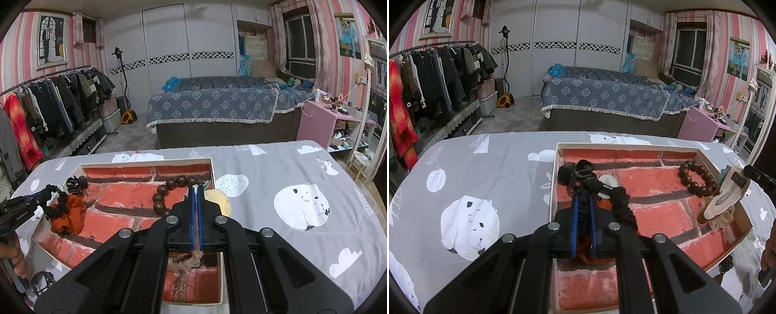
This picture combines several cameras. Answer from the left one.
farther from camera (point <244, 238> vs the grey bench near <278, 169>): grey bench near <278, 169>
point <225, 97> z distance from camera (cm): 127.1
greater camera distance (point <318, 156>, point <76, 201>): point <318, 156>
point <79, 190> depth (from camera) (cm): 24.0
